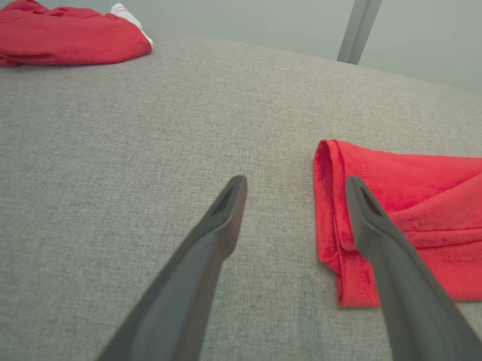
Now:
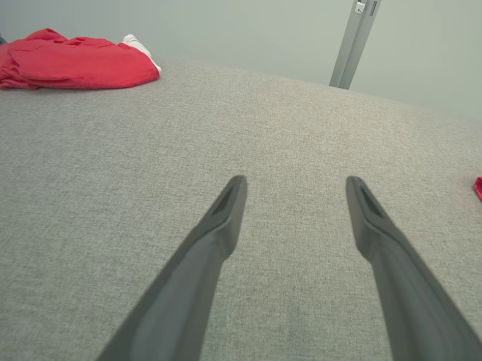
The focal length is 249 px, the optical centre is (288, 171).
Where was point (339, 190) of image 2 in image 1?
hidden
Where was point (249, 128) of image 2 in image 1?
[251, 108]
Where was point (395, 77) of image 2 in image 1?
[407, 52]
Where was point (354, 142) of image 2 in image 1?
[369, 123]
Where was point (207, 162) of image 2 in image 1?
[205, 147]
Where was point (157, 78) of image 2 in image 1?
[149, 52]
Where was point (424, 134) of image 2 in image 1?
[444, 114]
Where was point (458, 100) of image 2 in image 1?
[473, 78]
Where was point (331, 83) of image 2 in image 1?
[339, 57]
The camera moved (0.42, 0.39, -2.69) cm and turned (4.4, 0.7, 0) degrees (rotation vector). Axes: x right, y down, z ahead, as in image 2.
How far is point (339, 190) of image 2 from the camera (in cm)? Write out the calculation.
In image 1: hidden, so can't triangulate
Depth ≈ 23.4 cm
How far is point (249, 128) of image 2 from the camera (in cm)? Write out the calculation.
In image 1: (251, 108)
Lens distortion: small
Corrected for the turn = (251, 108) rotated by (-4.4, -0.7, 0) degrees = (249, 128)
Parallax in x = 249 - 249 = 0 px, too small to triangulate
Depth ≈ 27.9 cm
